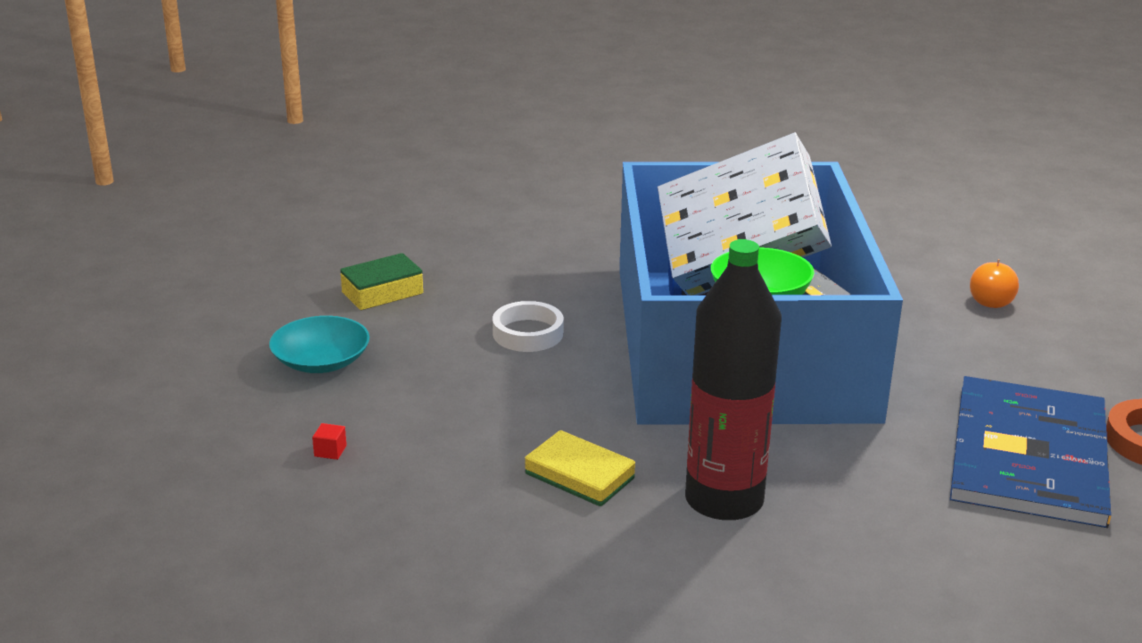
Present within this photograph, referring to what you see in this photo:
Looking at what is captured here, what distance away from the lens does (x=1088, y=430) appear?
1.661m

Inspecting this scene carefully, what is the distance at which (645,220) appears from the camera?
6.529 ft

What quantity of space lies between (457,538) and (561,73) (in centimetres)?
145.8

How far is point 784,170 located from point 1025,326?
40.8 centimetres

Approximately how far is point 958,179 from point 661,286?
644mm

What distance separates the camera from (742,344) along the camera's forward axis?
1.424 meters

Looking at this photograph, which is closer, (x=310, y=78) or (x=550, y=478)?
(x=550, y=478)

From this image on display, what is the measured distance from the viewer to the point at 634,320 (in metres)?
1.728

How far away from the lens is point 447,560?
147.0 centimetres

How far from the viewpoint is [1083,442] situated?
1640mm

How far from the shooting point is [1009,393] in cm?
173.1

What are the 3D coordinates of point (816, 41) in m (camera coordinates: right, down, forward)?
(0.515, -0.586, 2.954)

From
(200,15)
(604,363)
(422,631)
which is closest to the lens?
(422,631)

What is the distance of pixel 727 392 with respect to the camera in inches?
57.27

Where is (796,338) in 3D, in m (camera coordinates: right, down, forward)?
(0.262, 0.019, 1.640)

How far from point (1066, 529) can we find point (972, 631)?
0.712 ft

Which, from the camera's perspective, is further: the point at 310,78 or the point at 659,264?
the point at 310,78
